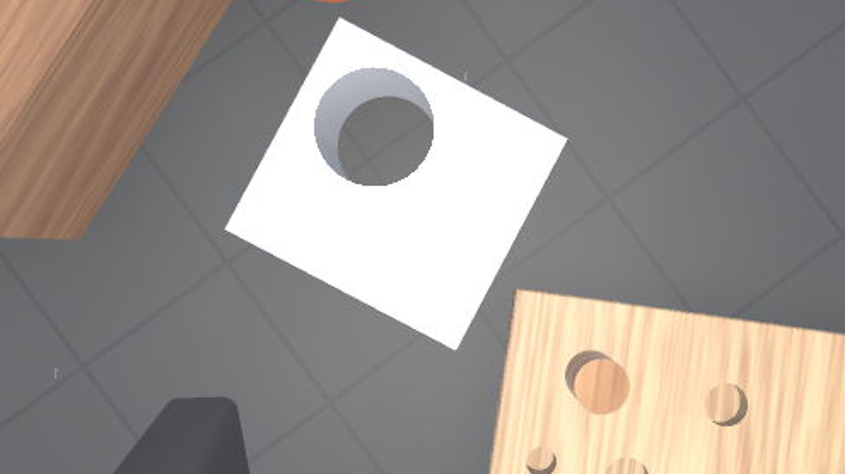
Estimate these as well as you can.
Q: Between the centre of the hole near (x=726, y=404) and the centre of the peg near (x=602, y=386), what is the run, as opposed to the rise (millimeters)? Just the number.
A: 45
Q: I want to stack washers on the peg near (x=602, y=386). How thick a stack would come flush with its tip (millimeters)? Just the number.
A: 20
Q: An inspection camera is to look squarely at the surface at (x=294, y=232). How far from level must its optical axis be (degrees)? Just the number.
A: 90
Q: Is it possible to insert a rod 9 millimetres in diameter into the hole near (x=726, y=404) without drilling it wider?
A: Yes.
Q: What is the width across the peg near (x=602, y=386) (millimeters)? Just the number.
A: 16
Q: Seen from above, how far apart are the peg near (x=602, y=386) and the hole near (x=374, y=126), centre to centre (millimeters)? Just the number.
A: 99
